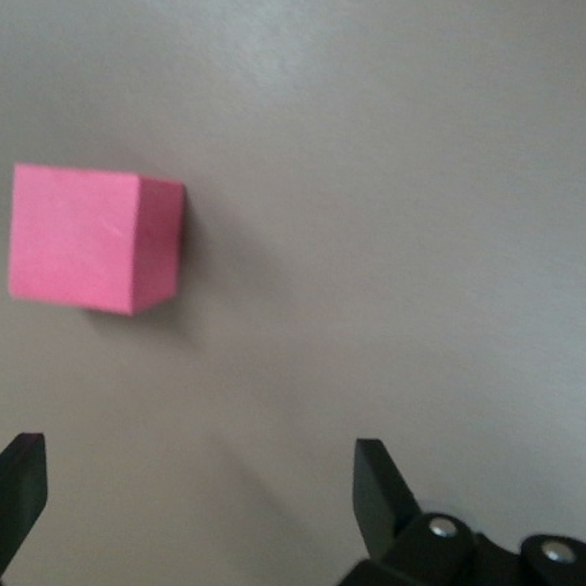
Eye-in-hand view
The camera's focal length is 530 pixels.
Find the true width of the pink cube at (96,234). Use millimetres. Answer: About 80 millimeters.
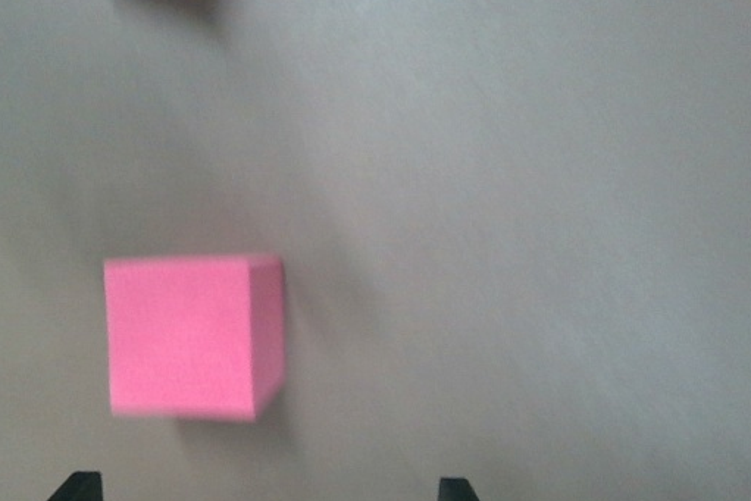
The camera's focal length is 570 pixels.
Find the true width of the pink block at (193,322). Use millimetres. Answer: About 73 millimeters.
